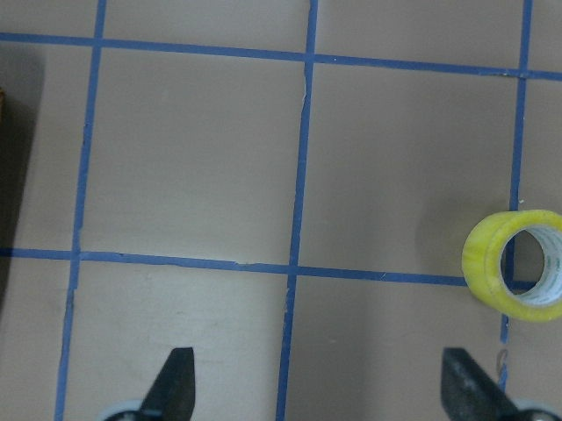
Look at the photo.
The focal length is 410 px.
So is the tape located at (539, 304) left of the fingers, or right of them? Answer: Right, judging by the image.
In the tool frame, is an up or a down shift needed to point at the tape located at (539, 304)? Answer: It's down.
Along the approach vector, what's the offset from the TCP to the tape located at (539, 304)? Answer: 24.6cm forward.
